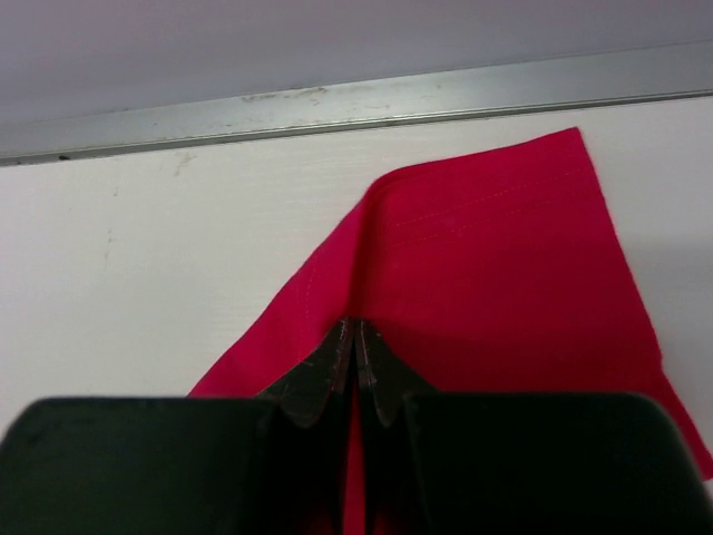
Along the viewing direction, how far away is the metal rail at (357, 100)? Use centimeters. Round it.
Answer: about 19 cm
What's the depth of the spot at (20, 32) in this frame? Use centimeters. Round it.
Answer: about 18 cm
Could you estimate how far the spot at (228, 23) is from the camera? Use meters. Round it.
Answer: about 0.16 m
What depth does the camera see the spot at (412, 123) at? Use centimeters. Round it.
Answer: about 18 cm
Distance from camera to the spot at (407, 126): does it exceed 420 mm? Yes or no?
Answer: no
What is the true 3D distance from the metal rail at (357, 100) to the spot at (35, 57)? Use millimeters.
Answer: about 142 mm
